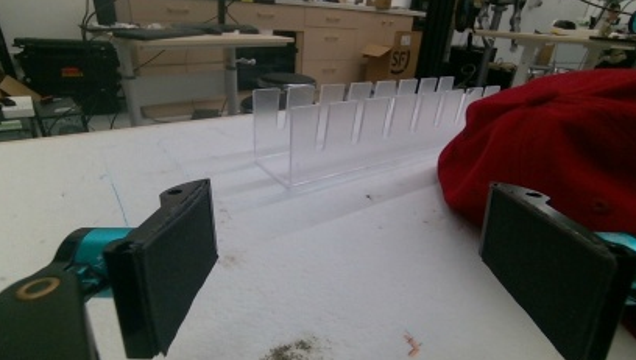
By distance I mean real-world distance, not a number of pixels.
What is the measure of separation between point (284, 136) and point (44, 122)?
1473 millimetres

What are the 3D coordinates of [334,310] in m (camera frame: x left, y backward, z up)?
(-0.008, -0.171, -0.066)

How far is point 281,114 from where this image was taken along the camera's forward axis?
32.3cm

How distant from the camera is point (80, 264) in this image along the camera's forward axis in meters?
0.07

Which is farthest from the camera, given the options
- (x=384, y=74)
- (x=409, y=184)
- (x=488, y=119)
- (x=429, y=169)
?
(x=384, y=74)

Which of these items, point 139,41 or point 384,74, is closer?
point 139,41

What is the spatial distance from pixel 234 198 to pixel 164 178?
70 millimetres

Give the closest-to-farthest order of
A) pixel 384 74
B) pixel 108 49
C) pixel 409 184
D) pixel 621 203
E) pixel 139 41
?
1. pixel 621 203
2. pixel 409 184
3. pixel 139 41
4. pixel 108 49
5. pixel 384 74

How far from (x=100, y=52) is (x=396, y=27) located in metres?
2.28

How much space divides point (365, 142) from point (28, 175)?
28.5 cm

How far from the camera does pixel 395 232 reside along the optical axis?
0.23m

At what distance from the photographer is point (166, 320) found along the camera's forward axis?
71 millimetres

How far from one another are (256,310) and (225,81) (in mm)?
1956

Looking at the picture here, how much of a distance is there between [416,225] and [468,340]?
96 millimetres

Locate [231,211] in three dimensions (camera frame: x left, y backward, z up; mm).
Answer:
(63, -246, -23)

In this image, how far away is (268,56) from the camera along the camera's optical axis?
231.9 centimetres

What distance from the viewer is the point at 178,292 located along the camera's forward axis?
7.7 centimetres

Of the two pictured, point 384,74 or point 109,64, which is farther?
point 384,74

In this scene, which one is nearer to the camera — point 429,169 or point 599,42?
point 429,169

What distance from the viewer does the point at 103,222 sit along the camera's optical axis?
0.22 m

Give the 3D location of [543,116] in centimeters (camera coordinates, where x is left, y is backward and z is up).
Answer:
(-13.3, -20.0, 3.8)

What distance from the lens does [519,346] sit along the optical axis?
6.26 inches

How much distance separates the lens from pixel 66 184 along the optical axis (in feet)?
0.87
